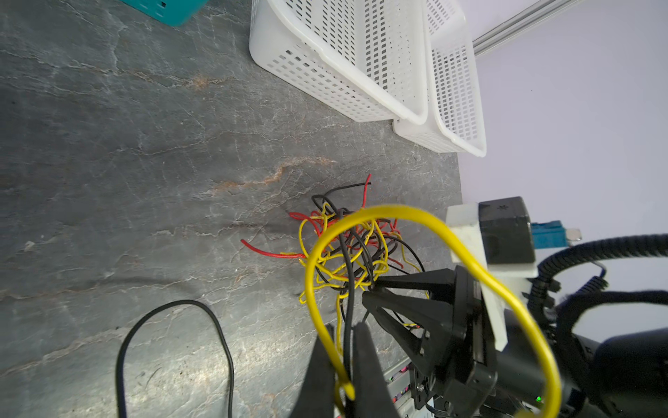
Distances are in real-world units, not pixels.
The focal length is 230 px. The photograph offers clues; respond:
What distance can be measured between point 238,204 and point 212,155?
0.170 ft

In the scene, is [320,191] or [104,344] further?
[320,191]

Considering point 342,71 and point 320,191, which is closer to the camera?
point 342,71

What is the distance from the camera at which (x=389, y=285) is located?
0.22 meters

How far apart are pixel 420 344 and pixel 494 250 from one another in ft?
0.36

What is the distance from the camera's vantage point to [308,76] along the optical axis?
268mm

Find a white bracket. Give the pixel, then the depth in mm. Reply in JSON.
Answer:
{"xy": [466, 235], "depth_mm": 141}

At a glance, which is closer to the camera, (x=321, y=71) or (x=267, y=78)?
(x=321, y=71)

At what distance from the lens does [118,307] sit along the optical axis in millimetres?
176

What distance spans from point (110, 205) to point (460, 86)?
26.62 inches

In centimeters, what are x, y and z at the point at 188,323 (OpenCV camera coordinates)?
(-13.0, 9.5, 20.3)

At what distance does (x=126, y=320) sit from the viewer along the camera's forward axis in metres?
0.18

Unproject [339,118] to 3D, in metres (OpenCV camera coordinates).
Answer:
(0.002, -0.127, 0.368)

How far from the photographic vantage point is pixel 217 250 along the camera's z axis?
227 mm

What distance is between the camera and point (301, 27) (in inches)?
7.43

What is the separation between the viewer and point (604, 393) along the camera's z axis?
0.14 metres

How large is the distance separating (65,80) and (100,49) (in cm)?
3.5

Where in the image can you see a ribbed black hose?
(596, 249)

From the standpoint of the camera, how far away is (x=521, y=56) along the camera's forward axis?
0.66 metres
